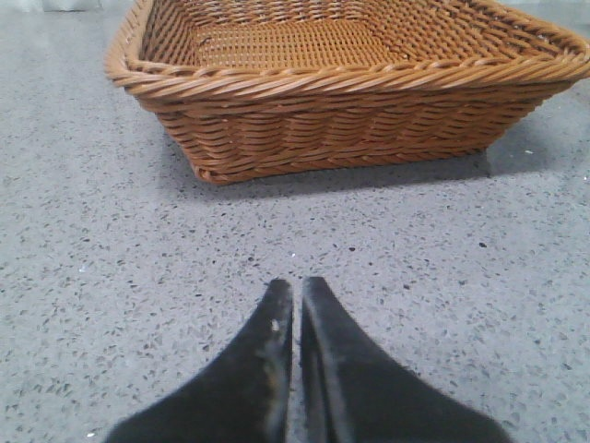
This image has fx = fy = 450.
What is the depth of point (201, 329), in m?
0.17
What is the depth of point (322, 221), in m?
0.22
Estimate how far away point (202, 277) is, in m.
0.19
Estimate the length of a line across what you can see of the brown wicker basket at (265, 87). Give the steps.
Actual size ≈ 19.8 cm
Edges: (128, 91), (559, 91)
Apparent size = 559 - 128 = 431 px
